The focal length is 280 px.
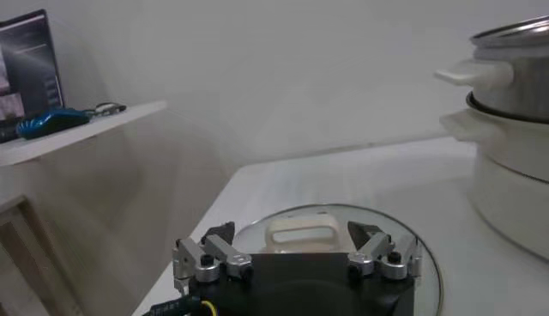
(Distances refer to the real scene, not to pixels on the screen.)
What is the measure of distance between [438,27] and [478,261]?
1.545 ft

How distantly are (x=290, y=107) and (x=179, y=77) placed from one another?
0.931ft

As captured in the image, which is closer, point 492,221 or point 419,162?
point 492,221

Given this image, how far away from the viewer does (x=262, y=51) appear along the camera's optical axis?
0.639 m

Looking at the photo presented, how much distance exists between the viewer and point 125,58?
2.291 ft

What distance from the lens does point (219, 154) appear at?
2.472 ft

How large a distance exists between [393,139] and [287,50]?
31.8 centimetres

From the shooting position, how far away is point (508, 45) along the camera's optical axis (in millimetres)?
254

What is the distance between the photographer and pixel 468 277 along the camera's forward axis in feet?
0.930

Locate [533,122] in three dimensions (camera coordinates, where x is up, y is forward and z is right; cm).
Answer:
(3.3, 24.2, 22.3)

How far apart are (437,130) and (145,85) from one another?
71.4cm

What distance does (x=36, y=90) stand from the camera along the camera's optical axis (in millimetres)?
661

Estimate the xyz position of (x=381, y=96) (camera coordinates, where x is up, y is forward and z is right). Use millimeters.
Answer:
(143, 630, 233)

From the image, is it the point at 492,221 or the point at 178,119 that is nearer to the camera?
the point at 492,221

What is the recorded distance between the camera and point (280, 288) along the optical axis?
14.1 centimetres

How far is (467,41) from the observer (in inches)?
22.12

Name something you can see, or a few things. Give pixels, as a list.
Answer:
- handle (300,233)

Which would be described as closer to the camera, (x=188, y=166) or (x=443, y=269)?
(x=443, y=269)
